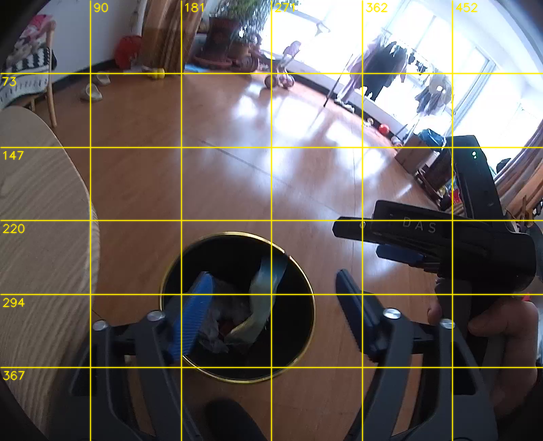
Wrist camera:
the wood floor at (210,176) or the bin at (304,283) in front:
the bin
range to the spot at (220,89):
134.0 centimeters
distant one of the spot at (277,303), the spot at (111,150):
the spot at (111,150)
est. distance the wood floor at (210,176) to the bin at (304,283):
57.6 centimeters
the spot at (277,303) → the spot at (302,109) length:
175.1 centimeters
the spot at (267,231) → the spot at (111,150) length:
73.4 centimeters
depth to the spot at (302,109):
169.2 centimeters
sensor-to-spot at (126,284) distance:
42.6 centimeters
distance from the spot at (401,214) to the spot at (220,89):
165.5 centimeters
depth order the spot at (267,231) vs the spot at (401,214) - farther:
the spot at (267,231)
